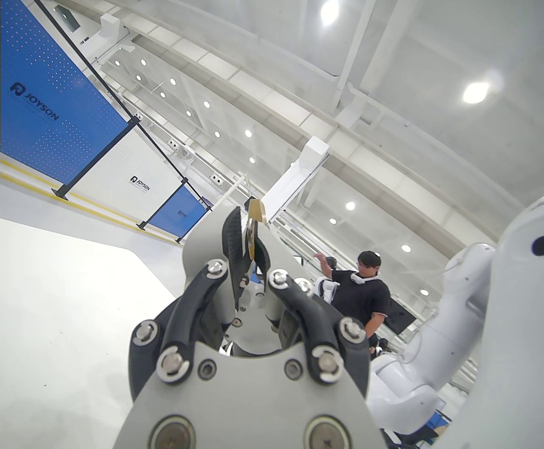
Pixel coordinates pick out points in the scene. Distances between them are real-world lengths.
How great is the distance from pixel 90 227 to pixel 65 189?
52.0 cm

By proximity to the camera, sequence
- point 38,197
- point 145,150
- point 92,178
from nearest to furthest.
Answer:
point 38,197 → point 92,178 → point 145,150

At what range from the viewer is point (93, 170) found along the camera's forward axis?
2135mm

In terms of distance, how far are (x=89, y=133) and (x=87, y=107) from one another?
9.62 inches

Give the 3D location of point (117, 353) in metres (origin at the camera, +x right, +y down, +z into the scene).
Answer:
(-0.226, 0.205, 0.313)

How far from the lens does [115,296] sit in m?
0.430

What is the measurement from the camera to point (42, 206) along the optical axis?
154.8cm

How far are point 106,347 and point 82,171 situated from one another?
2.482m

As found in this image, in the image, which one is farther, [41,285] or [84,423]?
[41,285]

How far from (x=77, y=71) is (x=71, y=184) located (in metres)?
1.105

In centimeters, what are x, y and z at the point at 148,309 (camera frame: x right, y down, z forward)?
(-26.5, 20.0, 48.4)

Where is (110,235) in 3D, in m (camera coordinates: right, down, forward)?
(-1.620, 0.092, 2.184)

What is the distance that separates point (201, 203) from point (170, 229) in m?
0.829

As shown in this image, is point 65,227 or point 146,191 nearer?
point 65,227

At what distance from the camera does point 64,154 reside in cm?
179.6

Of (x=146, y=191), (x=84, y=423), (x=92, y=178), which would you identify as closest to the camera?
(x=84, y=423)

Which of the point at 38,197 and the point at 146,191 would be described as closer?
the point at 38,197

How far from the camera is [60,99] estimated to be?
1.507 meters

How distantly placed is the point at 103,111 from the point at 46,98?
0.466 meters

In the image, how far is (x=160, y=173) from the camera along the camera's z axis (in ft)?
9.670

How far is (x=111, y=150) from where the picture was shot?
215.4cm

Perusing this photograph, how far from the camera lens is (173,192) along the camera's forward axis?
135.37 inches

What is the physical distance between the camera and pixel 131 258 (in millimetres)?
635
